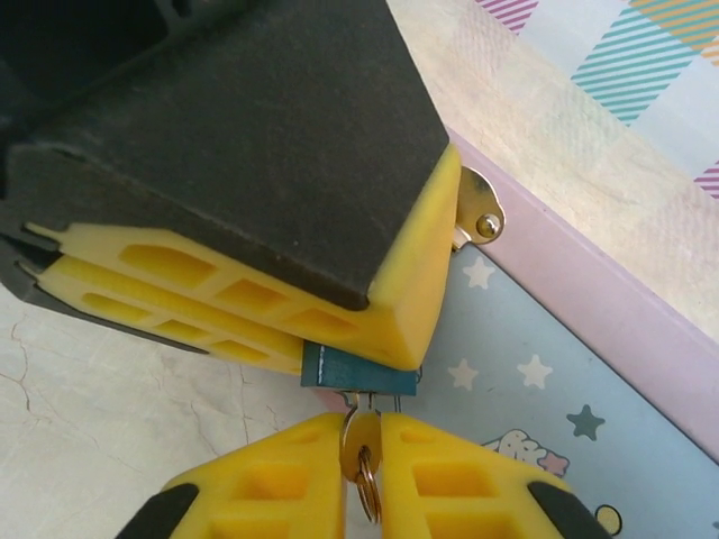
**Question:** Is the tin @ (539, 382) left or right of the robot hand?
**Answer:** Right.

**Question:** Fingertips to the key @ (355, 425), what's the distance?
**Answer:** 11 mm.

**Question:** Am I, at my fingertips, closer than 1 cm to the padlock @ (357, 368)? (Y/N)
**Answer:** N.

